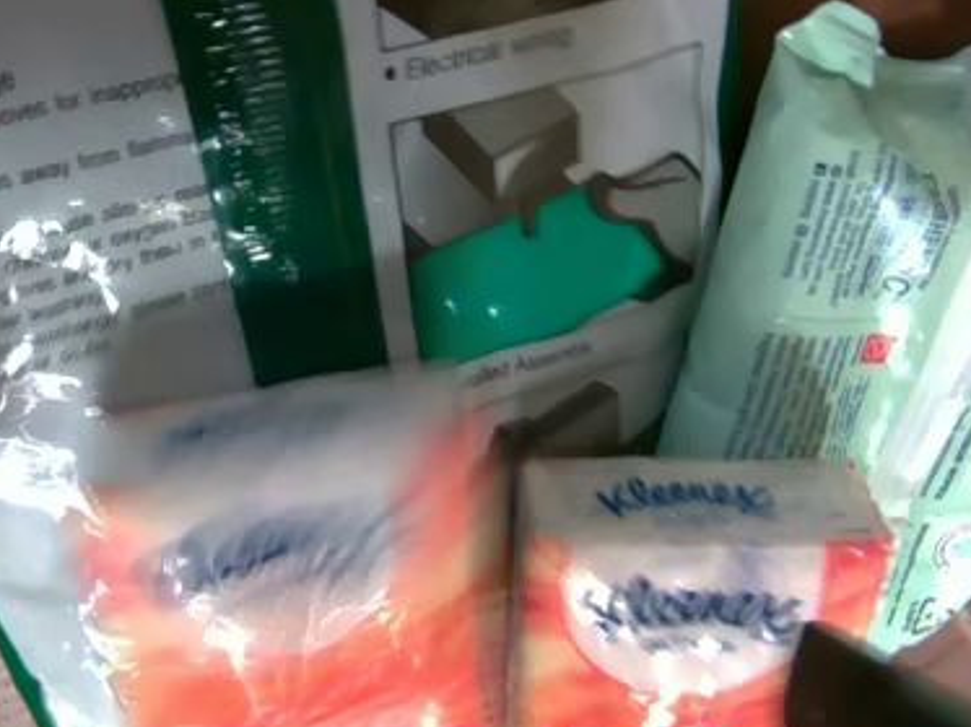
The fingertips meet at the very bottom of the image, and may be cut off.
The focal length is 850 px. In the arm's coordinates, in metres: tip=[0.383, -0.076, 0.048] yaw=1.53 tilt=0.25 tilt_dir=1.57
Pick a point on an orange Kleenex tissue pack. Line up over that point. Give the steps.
Orange Kleenex tissue pack: pixel (292, 520)
Where the gripper would land: (330, 621)
Error right in the image ≈ -0.004 m
Error up in the image ≈ 0.014 m
Image right, in the arm's axes = (cos(yaw), sin(yaw)) = (cos(1.53), sin(1.53)) = (0.041, 0.999)
Image up, in the arm's axes = (-sin(yaw), cos(yaw)) = (-0.999, 0.041)
Move = error right × image right + error up × image up = -0.004 × (0.041, 0.999) + 0.014 × (-0.999, 0.041) = (-0.014, -0.003) m
Goal = tip + move = (0.383, -0.076) + (-0.014, -0.003) = (0.369, -0.079) m
Distance to move = √((-0.014)² + (-0.003)²) = 0.014 m
Lined up to begin with (within 0.02 m)? 0.014 < 0.02, so yes
